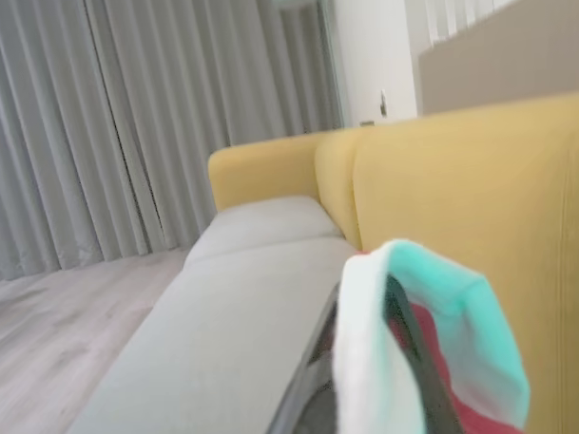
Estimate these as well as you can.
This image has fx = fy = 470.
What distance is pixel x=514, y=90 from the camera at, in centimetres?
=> It's roughly 101.2 cm from the lens.
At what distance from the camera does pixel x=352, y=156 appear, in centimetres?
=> About 155.2 cm.
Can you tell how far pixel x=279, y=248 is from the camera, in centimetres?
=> Estimated at 140.2 cm.
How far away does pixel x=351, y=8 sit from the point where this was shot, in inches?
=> Looks like 98.9 in.
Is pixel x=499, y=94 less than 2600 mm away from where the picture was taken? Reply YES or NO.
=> YES
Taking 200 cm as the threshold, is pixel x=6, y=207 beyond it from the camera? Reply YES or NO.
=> YES
